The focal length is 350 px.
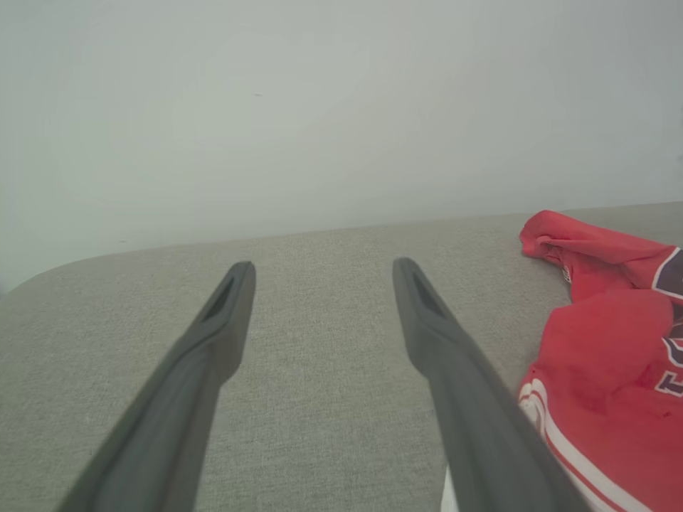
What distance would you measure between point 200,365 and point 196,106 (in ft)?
1.793

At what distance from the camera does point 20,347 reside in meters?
0.295

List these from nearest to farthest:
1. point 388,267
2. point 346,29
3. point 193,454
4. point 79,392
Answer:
point 193,454, point 79,392, point 388,267, point 346,29

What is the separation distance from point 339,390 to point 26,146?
24.03 inches

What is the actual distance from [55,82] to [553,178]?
2.780ft

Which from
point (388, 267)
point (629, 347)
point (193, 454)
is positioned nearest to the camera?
point (193, 454)

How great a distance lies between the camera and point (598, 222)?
0.456 m

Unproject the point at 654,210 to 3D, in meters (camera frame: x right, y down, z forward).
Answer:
(0.458, -0.067, 0.493)

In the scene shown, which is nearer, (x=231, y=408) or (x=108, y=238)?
(x=231, y=408)

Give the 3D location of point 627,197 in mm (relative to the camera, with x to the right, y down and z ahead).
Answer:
(599, -123, 708)

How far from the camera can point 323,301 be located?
1.050 feet

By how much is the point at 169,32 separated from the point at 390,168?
391mm

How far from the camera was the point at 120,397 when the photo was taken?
24.0cm

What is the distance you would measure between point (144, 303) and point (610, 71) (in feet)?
2.611

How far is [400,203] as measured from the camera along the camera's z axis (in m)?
0.643

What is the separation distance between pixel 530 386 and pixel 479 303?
0.107 m

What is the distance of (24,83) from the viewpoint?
469 millimetres

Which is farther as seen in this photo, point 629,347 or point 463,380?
point 629,347

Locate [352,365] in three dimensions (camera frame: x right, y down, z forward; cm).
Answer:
(0.8, 8.0, 25.5)

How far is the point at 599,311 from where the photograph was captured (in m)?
0.215

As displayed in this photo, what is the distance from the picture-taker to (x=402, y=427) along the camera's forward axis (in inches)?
8.46

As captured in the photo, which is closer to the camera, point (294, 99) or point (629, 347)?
point (629, 347)

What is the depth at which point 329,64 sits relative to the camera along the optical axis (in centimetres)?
51.6
